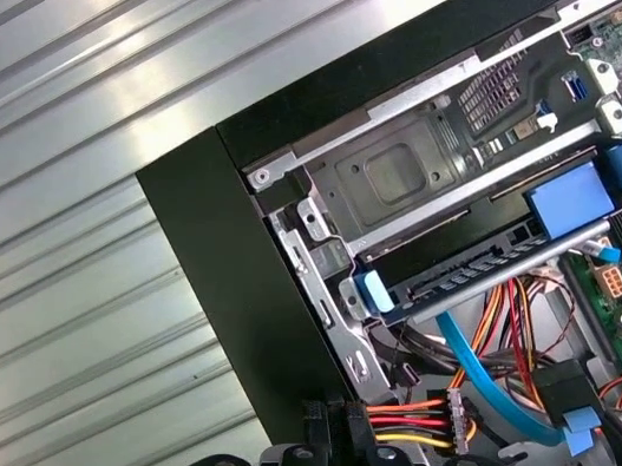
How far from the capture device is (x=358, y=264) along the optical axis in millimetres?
193

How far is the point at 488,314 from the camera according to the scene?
0.864ft

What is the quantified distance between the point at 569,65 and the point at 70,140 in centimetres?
34.0

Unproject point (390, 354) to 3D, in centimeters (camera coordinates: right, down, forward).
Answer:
(4.7, 7.2, 27.4)

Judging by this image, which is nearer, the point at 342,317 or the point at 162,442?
the point at 342,317

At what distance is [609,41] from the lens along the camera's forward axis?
31.3 cm

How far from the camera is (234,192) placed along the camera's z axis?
173 mm

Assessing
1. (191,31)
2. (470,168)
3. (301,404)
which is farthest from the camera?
(191,31)

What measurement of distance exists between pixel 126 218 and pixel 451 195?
0.864 ft

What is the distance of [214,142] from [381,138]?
0.624 feet

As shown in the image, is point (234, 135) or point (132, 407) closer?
point (234, 135)

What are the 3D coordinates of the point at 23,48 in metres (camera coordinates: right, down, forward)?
(-0.225, -0.144, 0.362)

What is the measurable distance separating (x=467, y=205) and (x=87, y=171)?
29.6 cm

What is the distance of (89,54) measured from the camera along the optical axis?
0.359 meters

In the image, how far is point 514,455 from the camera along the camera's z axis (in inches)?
10.93

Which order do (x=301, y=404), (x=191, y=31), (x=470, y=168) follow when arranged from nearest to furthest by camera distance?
(x=301, y=404) < (x=470, y=168) < (x=191, y=31)

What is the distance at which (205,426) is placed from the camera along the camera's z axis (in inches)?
13.87

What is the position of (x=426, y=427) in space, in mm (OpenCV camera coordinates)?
(43, 73, 173)

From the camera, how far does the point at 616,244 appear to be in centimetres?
31.2

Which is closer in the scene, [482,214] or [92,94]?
[482,214]

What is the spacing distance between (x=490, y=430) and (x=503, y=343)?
8.5 centimetres

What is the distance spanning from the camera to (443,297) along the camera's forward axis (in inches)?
7.62

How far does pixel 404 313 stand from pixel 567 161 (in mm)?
89
